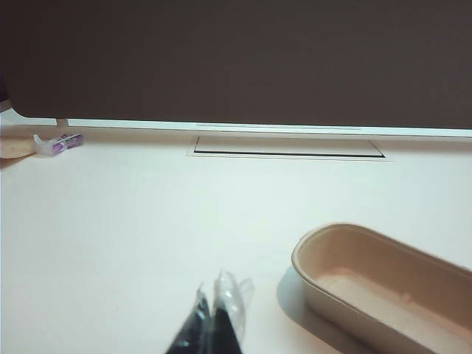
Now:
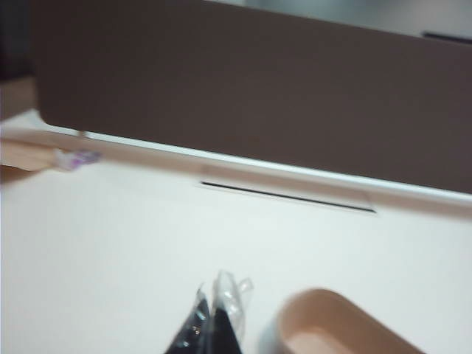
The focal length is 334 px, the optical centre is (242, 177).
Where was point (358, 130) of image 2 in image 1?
[355, 74]
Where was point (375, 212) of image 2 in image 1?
[385, 157]
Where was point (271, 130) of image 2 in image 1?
[262, 89]
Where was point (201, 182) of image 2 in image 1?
[193, 151]
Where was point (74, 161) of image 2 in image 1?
[55, 147]
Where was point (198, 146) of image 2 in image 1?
[186, 118]
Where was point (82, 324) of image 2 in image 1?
[72, 296]
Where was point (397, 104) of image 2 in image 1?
[392, 39]
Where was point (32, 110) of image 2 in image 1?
[9, 109]
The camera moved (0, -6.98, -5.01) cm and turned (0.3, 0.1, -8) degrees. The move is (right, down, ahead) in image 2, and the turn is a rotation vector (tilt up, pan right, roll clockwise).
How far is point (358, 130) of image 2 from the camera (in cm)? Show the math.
In image 1: (355, 74)
Lens distortion: small
With the camera's turn undone = (355, 74) rotated by (-0.3, -0.1, 8) degrees = (367, 93)
Shift in y = 93 - 130 = -37 px
Pixels from centre = 93 - 177 = -84 px
Depth = (focal length * move down - pixels from centre * move ahead) / shift = (334 * (-6.98) - (-84) * (-5.01)) / (-37) = (-2331.32 - 420.84) / (-37) = -2752.16 / (-37) = 74.4 cm
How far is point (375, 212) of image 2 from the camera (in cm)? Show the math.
In image 1: (385, 157)
Lens distortion: small
With the camera's turn undone = (385, 157) rotated by (-0.3, -0.1, 8) degrees = (386, 179)
Shift in y = 179 - 212 = -33 px
Pixels from centre = 179 - 177 = 2 px
Depth = (focal length * move down - pixels from centre * move ahead) / shift = (334 * (-6.98) - 2 * (-5.01)) / (-33) = (-2331.32 - (-10.02)) / (-33) = -2321.3 / (-33) = 70.3 cm
